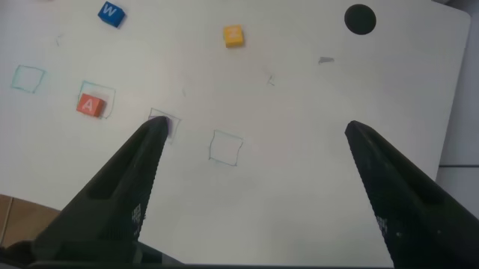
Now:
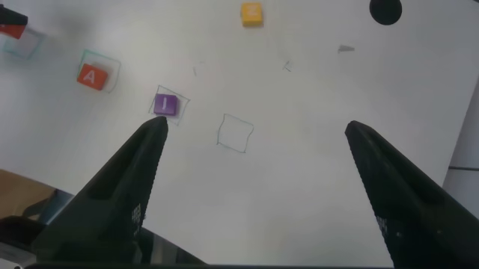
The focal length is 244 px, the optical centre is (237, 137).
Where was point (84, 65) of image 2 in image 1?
[83, 95]
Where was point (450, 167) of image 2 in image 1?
[440, 166]
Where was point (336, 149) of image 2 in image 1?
[325, 156]
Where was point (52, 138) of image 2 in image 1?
[55, 164]
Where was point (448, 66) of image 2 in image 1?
[428, 68]
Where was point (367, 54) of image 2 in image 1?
[347, 63]
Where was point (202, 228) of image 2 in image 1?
[199, 241]
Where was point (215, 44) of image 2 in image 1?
[202, 66]
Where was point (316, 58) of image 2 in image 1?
[298, 71]
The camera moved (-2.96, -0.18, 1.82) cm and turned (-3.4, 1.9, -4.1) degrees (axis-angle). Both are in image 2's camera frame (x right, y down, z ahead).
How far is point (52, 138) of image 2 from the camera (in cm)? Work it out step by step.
In image 1: (55, 164)
Lens distortion: small
Corrected for the turn = (55, 164) rotated by (3.4, -1.9, 4.1) degrees = (42, 136)
Shift in x = 42 - 52 = -10 px
Pixels from centre = 42 - 237 = -195 px
Depth = (focal length × move right - pixels from centre × move ahead) / shift = (244 × (-2.96) - (-195) × 1.82) / (-10) = (-722.24 - (-354.9)) / (-10) = -367.34 / (-10) = 36.7 cm
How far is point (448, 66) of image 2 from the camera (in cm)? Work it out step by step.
In image 1: (428, 68)
Lens distortion: small
Corrected for the turn = (428, 68) rotated by (3.4, -1.9, 4.1) degrees = (423, 68)
Shift in x = 423 - 448 = -25 px
Pixels from centre = 423 - 237 = 186 px
Depth = (focal length × move right - pixels from centre × move ahead) / shift = (244 × (-2.96) - 186 × 1.82) / (-25) = (-722.24 - 338.52) / (-25) = -1060.76 / (-25) = 42.4 cm
